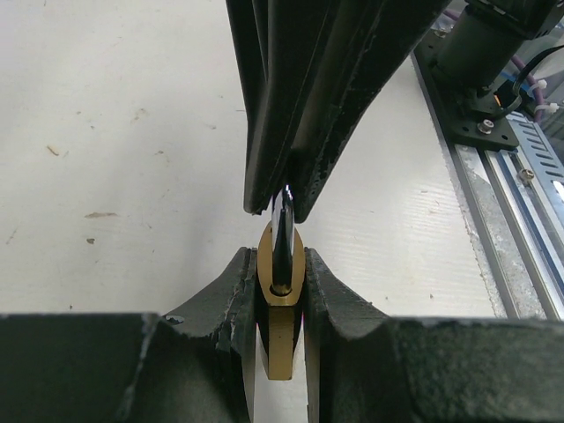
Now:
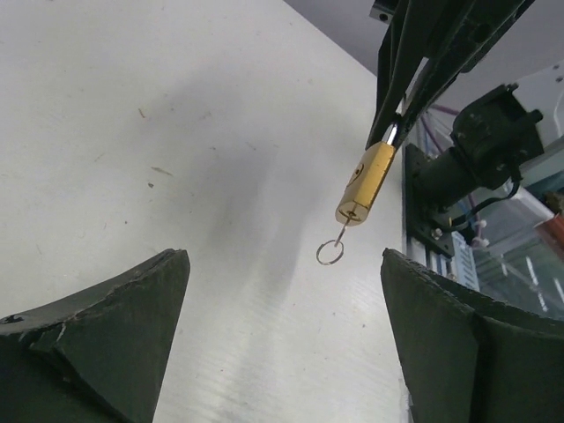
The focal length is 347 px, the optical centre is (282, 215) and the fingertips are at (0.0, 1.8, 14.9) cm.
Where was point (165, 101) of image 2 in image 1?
[80, 121]
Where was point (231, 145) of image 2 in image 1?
[182, 137]
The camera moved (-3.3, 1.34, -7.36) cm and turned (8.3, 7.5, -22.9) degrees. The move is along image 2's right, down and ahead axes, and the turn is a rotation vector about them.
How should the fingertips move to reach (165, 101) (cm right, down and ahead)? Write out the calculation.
In image 1: (80, 121)
Lens distortion: small
Without the rotation = (80, 121) rotated by (-8.3, -7.5, 22.9) degrees = (73, 85)
Parallax in x = 73 - 165 = -92 px
Pixels from centre = 73 - 282 = -209 px
Depth = (focal length · move right - pixels from centre · move ahead) / parallax = (347 · (-3.3) - (-209) · (-7.36)) / (-92) = (-1145.1 - 1538.24) / (-92) = -2683.34 / (-92) = 29.2 cm
Right of the camera ≈ -10.0 cm
Down from the camera ≈ -9.6 cm
Offset = (right, down, depth) - fingertips = (-10.0, -9.6, 29.2) - (0.0, 1.8, 14.9) = (-10.0, -11.4, 14.3) cm
Would the fingertips close on that exact spot? no
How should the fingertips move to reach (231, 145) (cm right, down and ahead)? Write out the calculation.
In image 1: (182, 137)
Lens distortion: small
Without the rotation = (182, 137) rotated by (-8.3, -7.5, 22.9) degrees = (165, 143)
Parallax in x = 165 - 231 = -66 px
Pixels from centre = 165 - 282 = -117 px
Depth = (focal length · move right - pixels from centre · move ahead) / parallax = (347 · (-3.3) - (-117) · (-7.36)) / (-66) = (-1145.1 - 861.12) / (-66) = -2006.22 / (-66) = 30.4 cm
Right of the camera = (x - centre x) · depth / focal length = (231 - 282) · 30.4 / 347 = -4.5 cm
Down from the camera = (y - centre y) · depth / focal length = (145 - 215) · 30.4 / 347 = -6.1 cm
Offset = (right, down, depth) - fingertips = (-4.5, -6.1, 30.4) - (0.0, 1.8, 14.9) = (-4.5, -7.9, 15.5) cm
Would the fingertips close on that exact spot? no
